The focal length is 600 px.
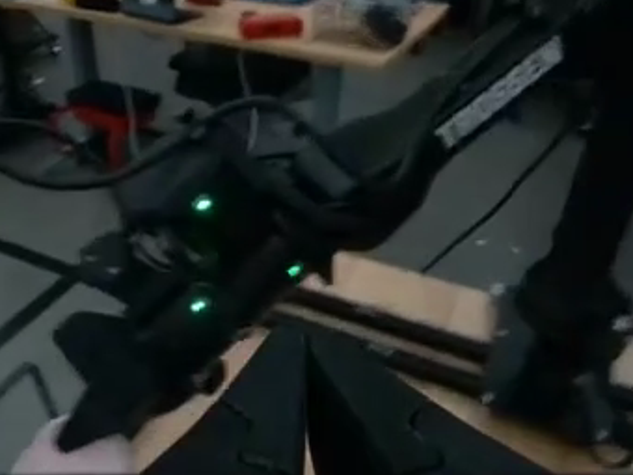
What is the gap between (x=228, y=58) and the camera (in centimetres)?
262.7

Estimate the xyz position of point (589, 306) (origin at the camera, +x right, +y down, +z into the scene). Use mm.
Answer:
(255, 65, 597)

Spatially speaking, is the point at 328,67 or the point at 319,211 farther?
the point at 328,67

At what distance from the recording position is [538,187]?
294.3cm

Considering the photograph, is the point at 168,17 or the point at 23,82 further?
the point at 23,82

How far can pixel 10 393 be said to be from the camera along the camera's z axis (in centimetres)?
171.5

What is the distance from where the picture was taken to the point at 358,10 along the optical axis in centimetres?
217.3

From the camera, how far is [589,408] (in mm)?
626

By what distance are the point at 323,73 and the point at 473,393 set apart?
202.4 cm

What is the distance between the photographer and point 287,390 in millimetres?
77

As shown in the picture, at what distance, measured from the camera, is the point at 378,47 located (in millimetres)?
2002

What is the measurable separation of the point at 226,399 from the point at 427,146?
325 mm

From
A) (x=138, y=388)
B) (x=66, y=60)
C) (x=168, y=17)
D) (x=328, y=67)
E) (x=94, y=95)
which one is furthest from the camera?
(x=66, y=60)

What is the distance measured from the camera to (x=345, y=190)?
0.37m

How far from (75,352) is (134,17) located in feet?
6.83

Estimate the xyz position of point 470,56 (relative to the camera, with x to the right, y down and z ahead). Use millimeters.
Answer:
(98, -117, 408)

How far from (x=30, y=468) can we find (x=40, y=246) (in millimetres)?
2216

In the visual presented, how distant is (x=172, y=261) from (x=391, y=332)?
0.43 meters

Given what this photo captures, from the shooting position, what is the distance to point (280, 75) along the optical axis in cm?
256.0

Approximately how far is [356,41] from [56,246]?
141.9 centimetres

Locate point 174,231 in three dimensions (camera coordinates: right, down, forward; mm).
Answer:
(-83, -3, 343)

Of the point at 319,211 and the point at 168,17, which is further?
the point at 168,17

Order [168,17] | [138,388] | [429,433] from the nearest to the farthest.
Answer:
[429,433], [138,388], [168,17]
